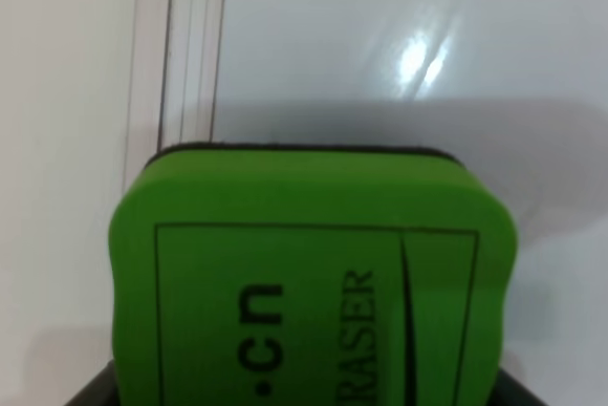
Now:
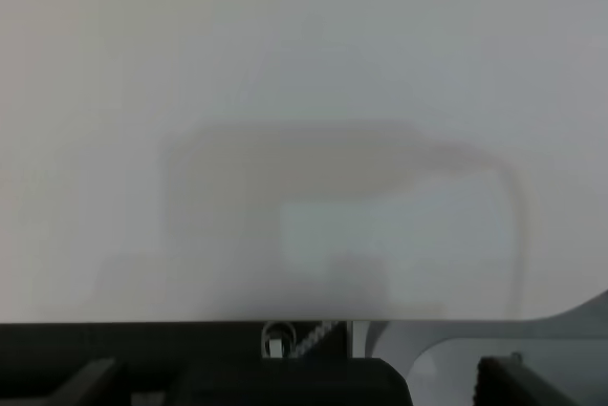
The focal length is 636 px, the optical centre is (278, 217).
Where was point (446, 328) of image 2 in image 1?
out of view
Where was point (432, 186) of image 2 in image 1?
out of view
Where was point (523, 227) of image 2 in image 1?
out of view
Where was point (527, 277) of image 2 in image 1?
out of view
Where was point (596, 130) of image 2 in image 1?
out of view
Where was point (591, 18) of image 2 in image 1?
out of view
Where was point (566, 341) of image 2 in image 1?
out of view
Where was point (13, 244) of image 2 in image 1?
out of view
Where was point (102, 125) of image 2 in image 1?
out of view
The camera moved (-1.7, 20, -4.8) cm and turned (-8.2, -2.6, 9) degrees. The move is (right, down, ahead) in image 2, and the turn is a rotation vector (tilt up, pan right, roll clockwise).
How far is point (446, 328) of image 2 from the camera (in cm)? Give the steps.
In image 1: out of view, so can't triangulate
Depth by eye ≈ 40.5 cm
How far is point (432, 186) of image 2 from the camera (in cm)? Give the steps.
In image 1: out of view, so can't triangulate
Depth by eye ≈ 26.6 cm
